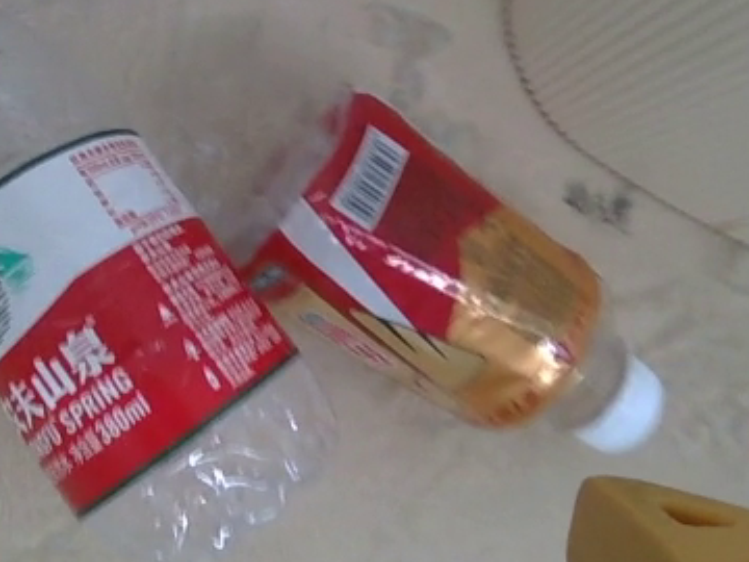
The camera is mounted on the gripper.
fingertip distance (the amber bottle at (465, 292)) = 11.9cm
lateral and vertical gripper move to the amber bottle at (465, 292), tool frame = right by 4.9cm, then down by 3.1cm
